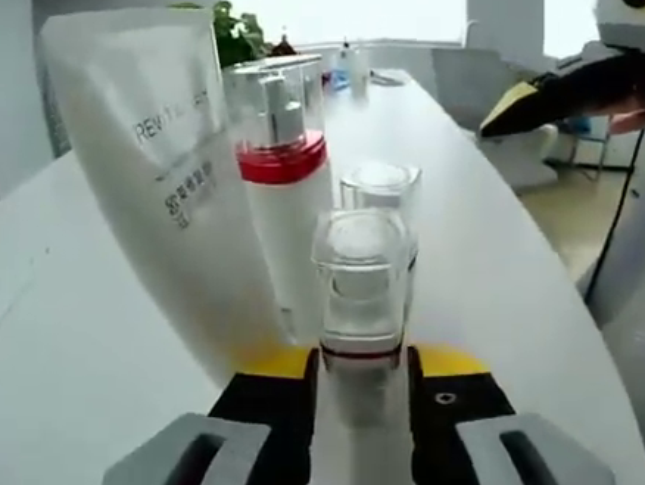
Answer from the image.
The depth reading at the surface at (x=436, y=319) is 204 mm.
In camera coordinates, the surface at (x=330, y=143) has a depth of 513 mm.
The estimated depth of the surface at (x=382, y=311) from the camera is 89 mm.
